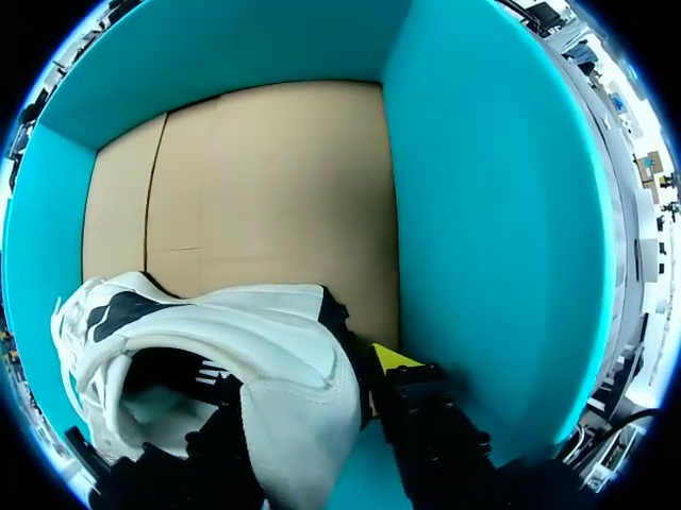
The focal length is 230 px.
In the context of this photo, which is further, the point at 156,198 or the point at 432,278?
the point at 156,198

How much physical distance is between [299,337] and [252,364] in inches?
0.90

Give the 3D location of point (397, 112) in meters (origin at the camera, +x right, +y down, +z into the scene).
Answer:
(0.041, -0.104, 0.129)

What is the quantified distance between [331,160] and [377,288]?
9.5 centimetres

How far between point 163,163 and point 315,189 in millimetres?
145

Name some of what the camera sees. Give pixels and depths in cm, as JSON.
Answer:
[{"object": "shoe", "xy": [286, 372], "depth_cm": 6.5}]

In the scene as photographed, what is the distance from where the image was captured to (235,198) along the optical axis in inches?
5.67

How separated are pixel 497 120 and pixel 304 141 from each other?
0.434 ft

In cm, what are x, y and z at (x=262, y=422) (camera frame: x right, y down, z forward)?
(-2.3, 4.8, 5.1)

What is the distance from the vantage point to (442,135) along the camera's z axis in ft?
0.271

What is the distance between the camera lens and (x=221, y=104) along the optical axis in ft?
0.469

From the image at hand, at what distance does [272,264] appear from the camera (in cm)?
14.5

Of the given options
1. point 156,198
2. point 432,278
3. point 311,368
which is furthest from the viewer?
point 156,198

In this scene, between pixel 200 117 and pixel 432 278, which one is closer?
pixel 432 278

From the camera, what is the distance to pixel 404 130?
0.403 ft

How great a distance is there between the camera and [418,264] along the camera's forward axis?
121 mm

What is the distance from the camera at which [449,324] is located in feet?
0.288

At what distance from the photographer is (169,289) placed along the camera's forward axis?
0.460 ft
